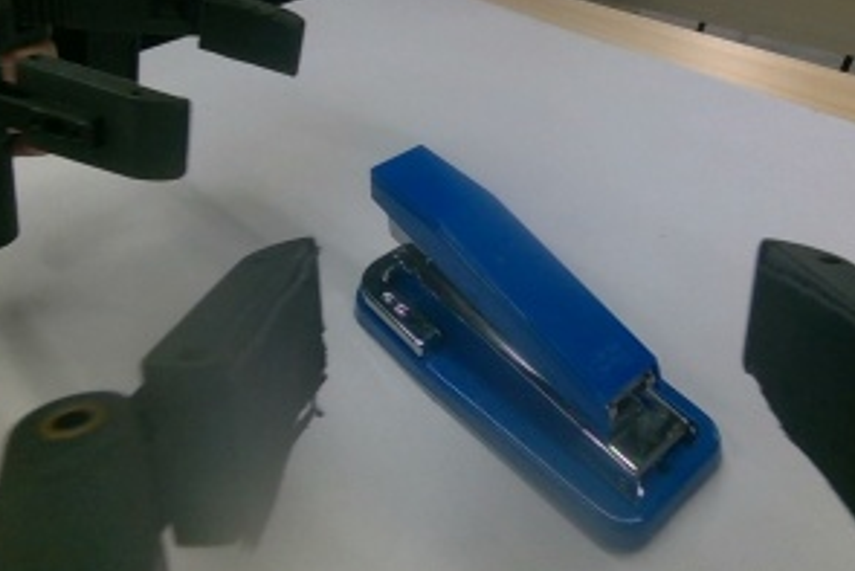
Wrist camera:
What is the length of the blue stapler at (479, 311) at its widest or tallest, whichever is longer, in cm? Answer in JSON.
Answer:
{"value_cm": 12.6}
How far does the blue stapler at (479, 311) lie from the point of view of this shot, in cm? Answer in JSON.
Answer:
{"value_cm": 19.1}
